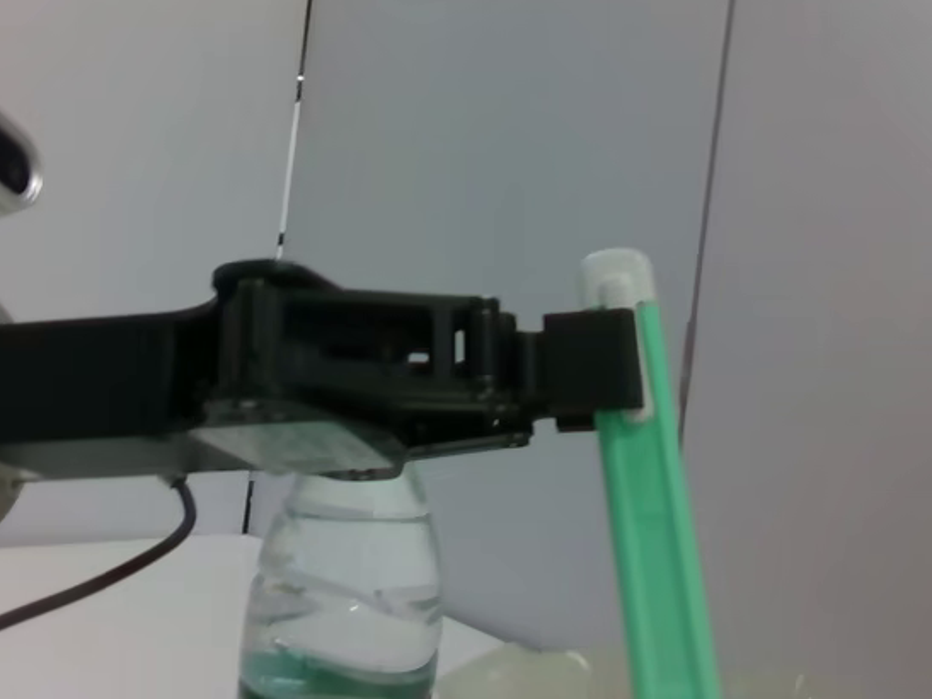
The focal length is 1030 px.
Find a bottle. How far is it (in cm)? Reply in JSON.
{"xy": [343, 612], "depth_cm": 30.0}
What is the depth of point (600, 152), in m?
0.643
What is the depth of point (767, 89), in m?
0.564
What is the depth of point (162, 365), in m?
0.196
